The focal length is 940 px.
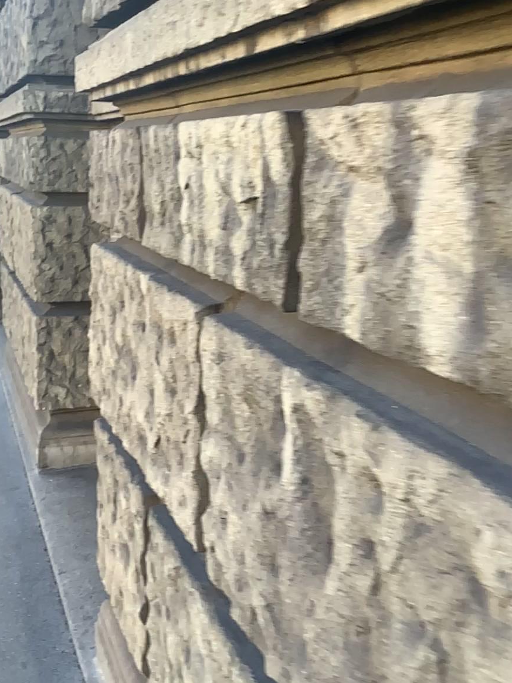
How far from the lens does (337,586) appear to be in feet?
3.42

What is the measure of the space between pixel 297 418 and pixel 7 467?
3597 mm

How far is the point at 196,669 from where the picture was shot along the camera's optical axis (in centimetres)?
162

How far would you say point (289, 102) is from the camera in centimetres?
119

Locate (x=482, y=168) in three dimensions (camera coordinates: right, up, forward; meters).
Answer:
(0.18, 0.13, 0.73)

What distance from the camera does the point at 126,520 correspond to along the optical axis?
2.22 meters

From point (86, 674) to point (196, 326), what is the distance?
1.62 m

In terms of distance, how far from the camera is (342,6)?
37.9 inches

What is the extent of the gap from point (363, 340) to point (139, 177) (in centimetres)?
107

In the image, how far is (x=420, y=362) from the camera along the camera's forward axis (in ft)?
2.81

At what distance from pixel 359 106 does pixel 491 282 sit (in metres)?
0.27

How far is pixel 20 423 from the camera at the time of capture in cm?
497

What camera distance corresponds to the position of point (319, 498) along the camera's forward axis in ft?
3.50

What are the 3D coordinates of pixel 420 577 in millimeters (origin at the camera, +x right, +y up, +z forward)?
(147, -210, 854)

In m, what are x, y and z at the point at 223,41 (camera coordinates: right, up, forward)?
(-0.05, 0.41, 1.27)

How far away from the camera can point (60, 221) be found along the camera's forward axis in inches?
166

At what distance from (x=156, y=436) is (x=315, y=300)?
2.88 feet

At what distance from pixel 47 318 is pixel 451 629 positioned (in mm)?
3785
